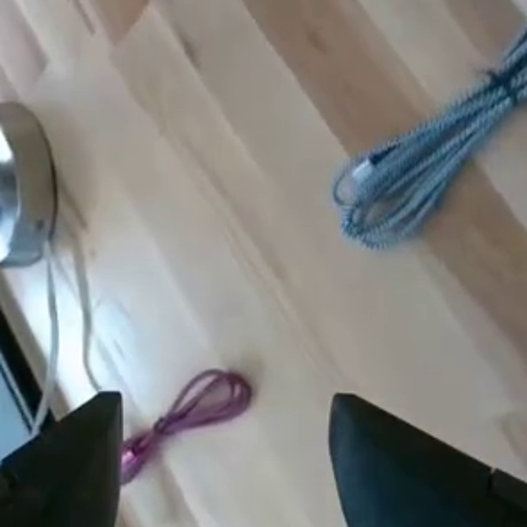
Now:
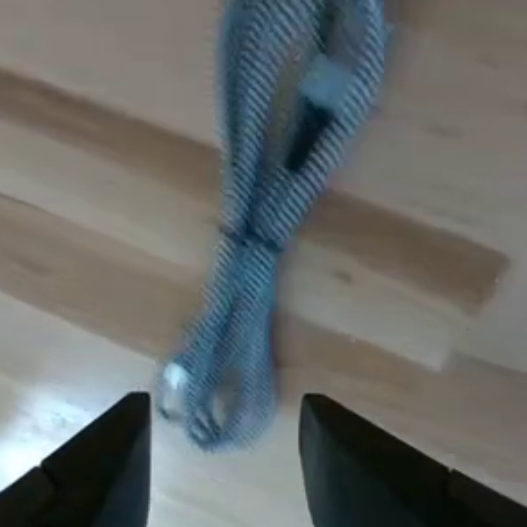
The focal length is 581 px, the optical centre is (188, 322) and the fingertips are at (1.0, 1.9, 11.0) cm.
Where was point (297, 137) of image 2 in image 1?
out of view
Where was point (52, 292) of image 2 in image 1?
[314, 66]
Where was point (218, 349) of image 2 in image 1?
[407, 166]
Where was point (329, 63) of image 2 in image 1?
out of view
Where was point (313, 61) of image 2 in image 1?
out of view
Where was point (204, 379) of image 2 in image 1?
[377, 185]
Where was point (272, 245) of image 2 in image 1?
[513, 97]
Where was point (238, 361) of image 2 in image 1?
[412, 184]
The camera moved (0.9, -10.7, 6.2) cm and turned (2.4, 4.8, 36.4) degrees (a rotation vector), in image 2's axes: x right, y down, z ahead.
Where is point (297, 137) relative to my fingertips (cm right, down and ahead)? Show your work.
Match in image 1: out of view, so can't triangulate
Estimated depth: about 15.5 cm
Right of the camera = (x - centre x) * depth / focal length = (297 - 188) * 15.5 / 581 = 2.9 cm
Down from the camera = (y - centre y) * depth / focal length = (137 - 322) * 15.5 / 581 = -4.9 cm
Offset = (right, down, depth) - fingertips = (2.9, -4.9, 15.5) - (1.0, 1.9, 11.0) = (1.9, -6.8, 4.5) cm
Would the fingertips close on that exact spot? no
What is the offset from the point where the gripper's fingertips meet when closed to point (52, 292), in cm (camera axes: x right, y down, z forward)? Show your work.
Match in image 1: (314, 66)
Lens distortion: small
Corrected for the turn = (314, 66) rotated by (-2.4, -4.8, -36.4) degrees = (101, 84)
Disparity in y = 84 - 292 = -208 px
Pixels from centre = 84 - 322 = -238 px
Depth = (focal length * move down - pixels from centre * move ahead) / disparity = (581 * (-10.7) - (-238) * 6.2) / (-208) = (-6216.7 - (-1475.6)) / (-208) = -4741.1 / (-208) = 22.8 cm
Right of the camera = (x - centre x) * depth / focal length = (52 - 188) * 22.8 / 581 = -5.3 cm
Down from the camera = (y - centre y) * depth / focal length = (292 - 322) * 22.8 / 581 = -1.2 cm
Offset = (right, down, depth) - fingertips = (-5.3, -1.2, 22.8) - (1.0, 1.9, 11.0) = (-6.3, -3.1, 11.8) cm
Would the fingertips close on that exact spot? no
